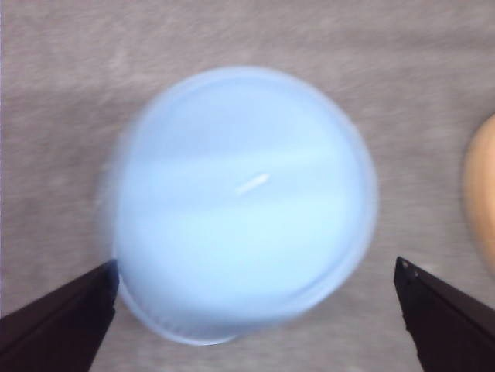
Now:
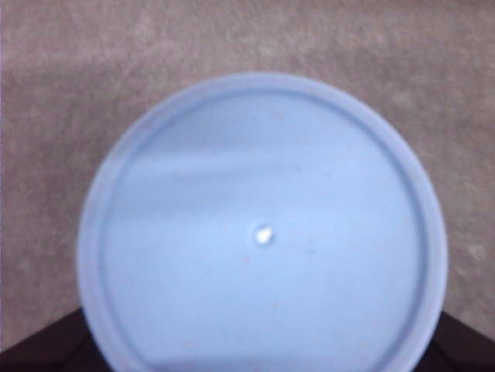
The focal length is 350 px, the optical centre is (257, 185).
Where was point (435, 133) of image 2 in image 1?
[384, 160]
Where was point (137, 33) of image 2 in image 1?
[112, 68]
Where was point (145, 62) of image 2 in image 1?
[118, 94]
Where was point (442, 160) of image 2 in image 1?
[389, 184]
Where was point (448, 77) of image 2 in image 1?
[395, 110]
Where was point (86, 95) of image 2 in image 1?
[61, 124]
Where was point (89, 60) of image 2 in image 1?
[65, 92]
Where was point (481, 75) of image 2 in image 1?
[425, 108]
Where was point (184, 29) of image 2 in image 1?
[156, 65]
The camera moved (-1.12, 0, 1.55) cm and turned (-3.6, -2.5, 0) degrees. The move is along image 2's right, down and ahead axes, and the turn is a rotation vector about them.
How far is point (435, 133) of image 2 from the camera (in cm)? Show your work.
Same point in image 1: (384, 160)
Lens distortion: small
Without the rotation = (384, 160) rotated by (3.6, 2.5, 0) degrees = (402, 137)
Parallax in x = 402 - 435 = -33 px
Pixels from centre = 402 - 257 = 145 px
Depth = (focal length · move right - pixels from centre · move ahead) / parallax = (350 · (-1.12) - 145 · 1.55) / (-33) = (-392 - 224.75) / (-33) = -616.75 / (-33) = 18.7 cm
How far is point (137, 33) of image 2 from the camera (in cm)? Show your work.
Same point in image 1: (112, 68)
Lens distortion: small
Without the rotation = (112, 68) rotated by (3.6, 2.5, 0) degrees = (126, 45)
Parallax in y = 45 - 33 = 12 px
Pixels from centre = 45 - 185 = -140 px
Depth = (focal length · move down - pixels from centre · move ahead) / parallax = (350 · 0 - (-140) · 1.55) / 12 = (0 - (-217)) / 12 = 217 / 12 = 18.1 cm
